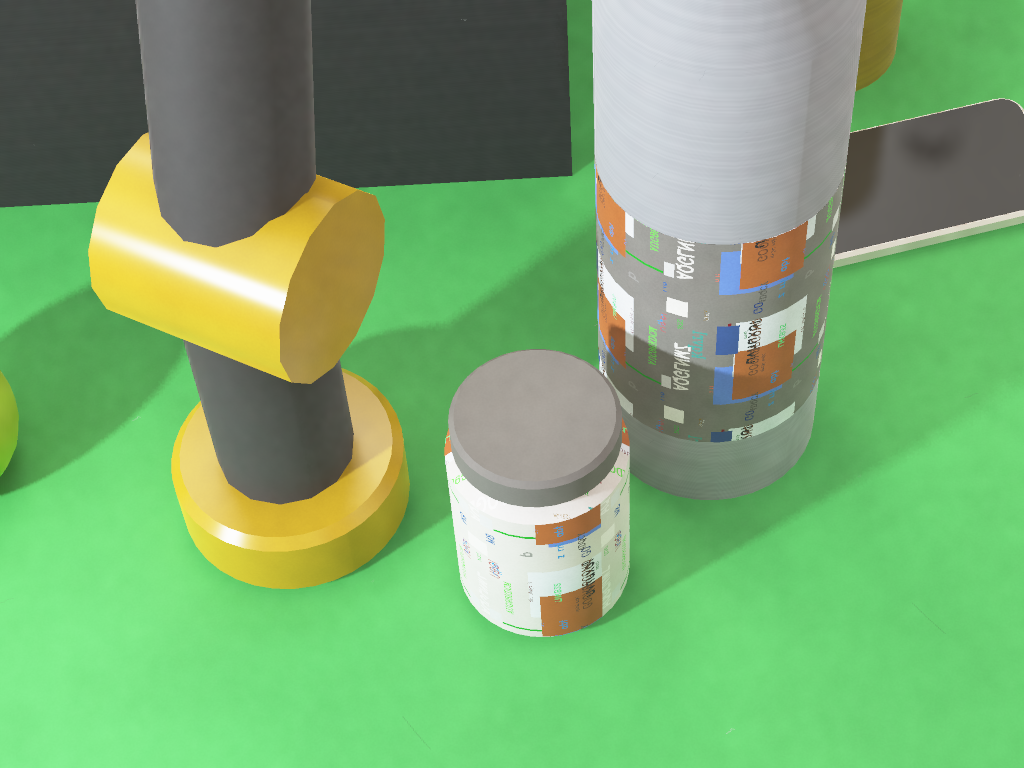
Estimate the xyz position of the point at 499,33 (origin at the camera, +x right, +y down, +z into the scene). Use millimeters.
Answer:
(-5, -147, 831)

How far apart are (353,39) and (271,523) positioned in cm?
21.4

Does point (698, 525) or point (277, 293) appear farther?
point (698, 525)

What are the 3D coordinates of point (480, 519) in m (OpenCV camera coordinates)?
(-0.011, 0.048, 0.698)

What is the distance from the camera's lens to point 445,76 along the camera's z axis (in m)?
0.850

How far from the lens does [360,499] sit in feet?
2.485

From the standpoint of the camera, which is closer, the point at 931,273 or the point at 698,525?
the point at 698,525

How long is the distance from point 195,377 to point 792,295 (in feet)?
0.714

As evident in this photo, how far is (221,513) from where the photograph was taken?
2.482 ft

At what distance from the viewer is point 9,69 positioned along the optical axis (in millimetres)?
839

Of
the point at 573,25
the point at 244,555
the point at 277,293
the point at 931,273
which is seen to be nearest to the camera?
the point at 277,293

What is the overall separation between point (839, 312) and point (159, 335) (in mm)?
293

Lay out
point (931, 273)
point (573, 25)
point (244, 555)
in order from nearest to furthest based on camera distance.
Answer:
point (244, 555) → point (931, 273) → point (573, 25)

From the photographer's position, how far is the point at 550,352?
709 millimetres

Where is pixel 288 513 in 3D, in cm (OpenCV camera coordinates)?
(-8.5, 4.9, 75.5)

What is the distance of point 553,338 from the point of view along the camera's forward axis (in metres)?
0.845

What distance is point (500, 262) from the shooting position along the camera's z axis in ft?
2.862

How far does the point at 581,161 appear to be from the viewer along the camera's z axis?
35.71 inches

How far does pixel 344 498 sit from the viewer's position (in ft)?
2.487

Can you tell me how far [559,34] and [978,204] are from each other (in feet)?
0.657

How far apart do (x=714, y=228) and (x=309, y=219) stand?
135 mm

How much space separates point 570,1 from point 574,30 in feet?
0.068
